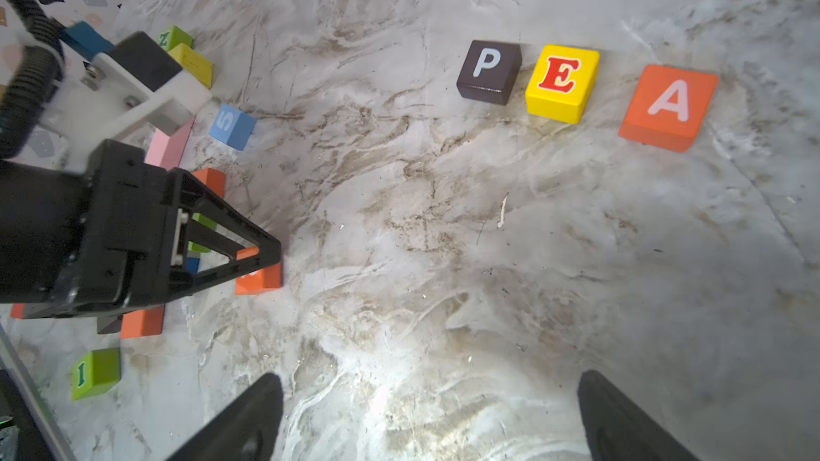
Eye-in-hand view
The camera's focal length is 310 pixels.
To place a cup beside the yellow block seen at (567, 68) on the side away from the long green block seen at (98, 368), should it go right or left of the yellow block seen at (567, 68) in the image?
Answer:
right
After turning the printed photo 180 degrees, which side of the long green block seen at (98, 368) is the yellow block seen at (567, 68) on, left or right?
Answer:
left
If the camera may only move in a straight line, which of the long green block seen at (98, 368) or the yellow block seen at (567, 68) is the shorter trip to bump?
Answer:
the yellow block
